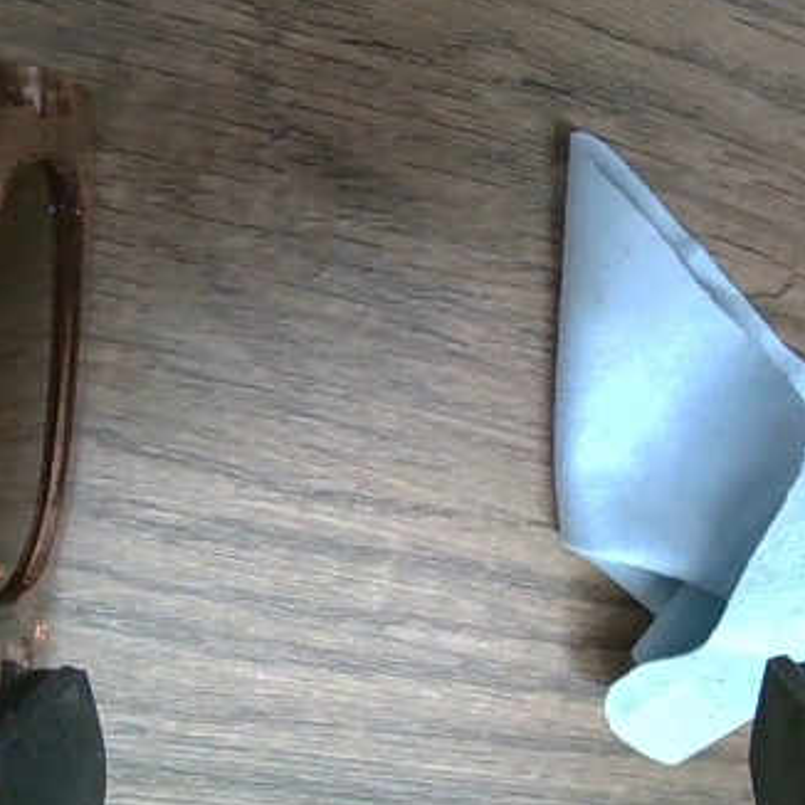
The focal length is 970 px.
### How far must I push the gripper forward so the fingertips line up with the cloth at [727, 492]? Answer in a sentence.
Looking down the gripper's axis, the fingertips are behind the cloth at [727, 492] by 55 mm.

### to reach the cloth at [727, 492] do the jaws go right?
yes

